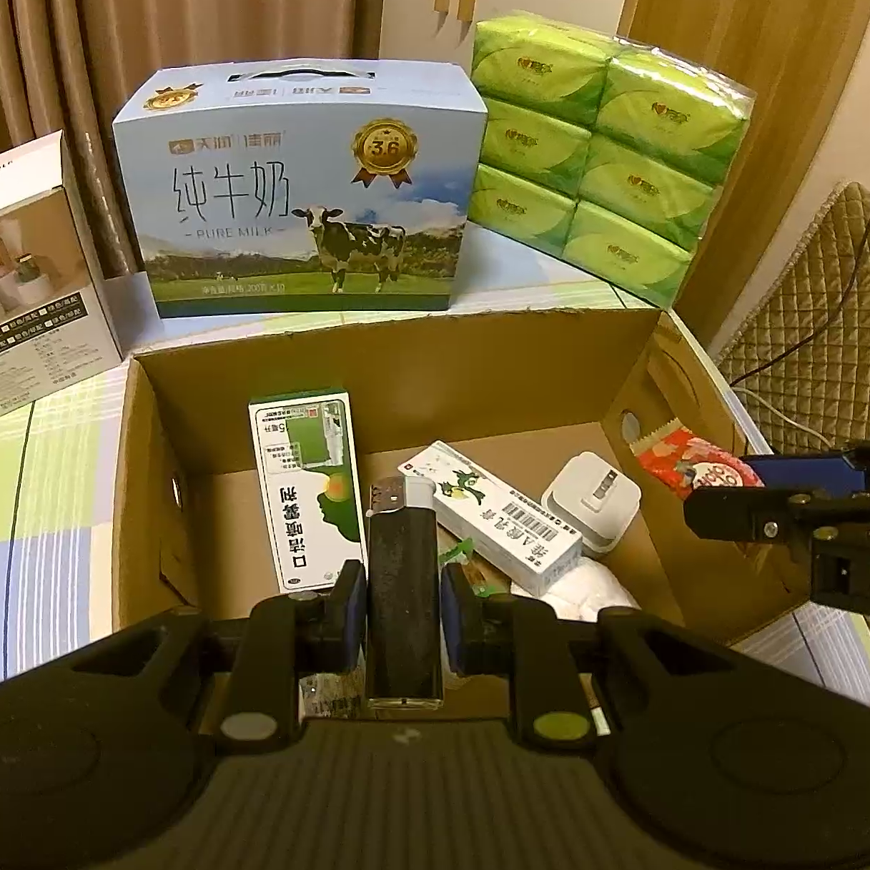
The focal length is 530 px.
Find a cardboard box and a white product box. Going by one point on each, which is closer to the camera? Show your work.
Cardboard box: at (283, 185), depth ≈ 35.2 cm
White product box: at (529, 543), depth ≈ 28.7 cm
Comparison: 28.7 < 35.2
Closer: white product box
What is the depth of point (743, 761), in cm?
4.5
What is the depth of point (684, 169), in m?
0.39
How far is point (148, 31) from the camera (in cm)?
77.5
